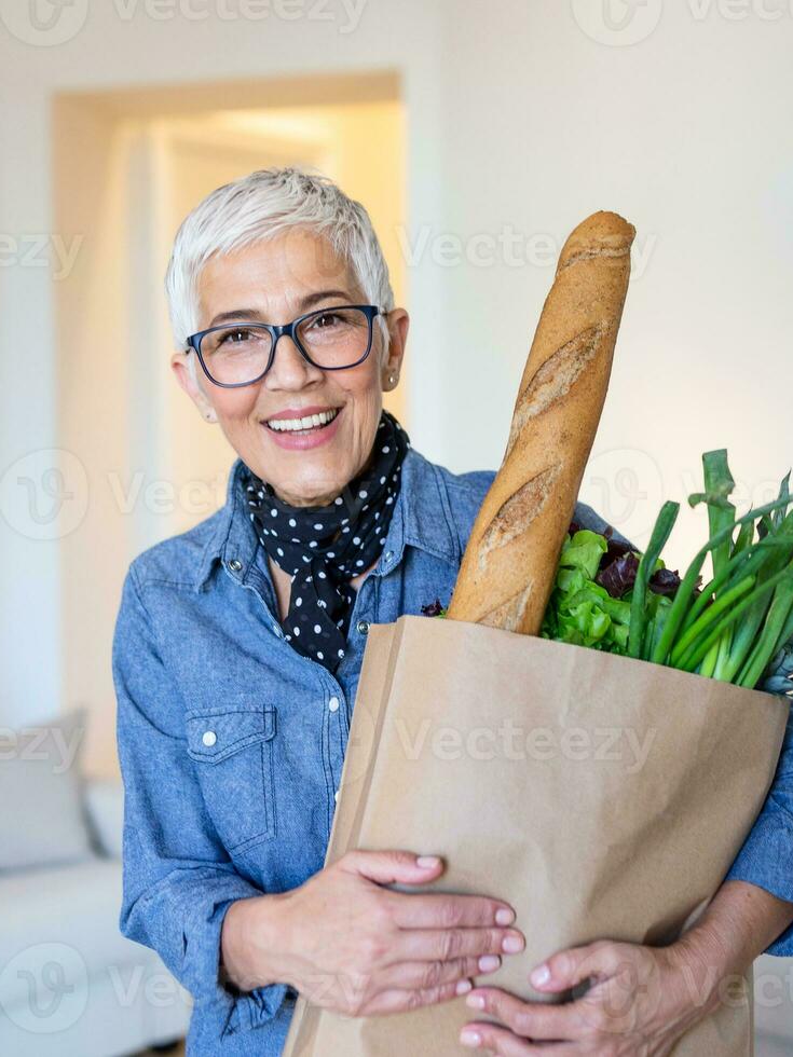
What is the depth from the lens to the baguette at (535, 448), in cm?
115.4
